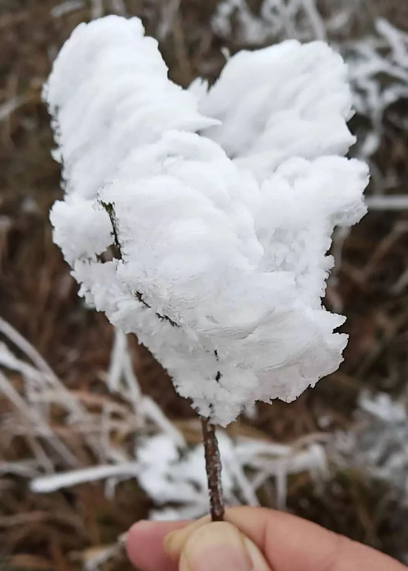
- camera depth of the white ice crystal seen at (207, 207): 17.8 cm
- estimated 3D distance, point (95, 54) to the white ice crystal seen at (207, 207): 5.1 cm
- range to the twig seen at (212, 470): 22.6 cm
- point (95, 54) depth: 20.0 cm
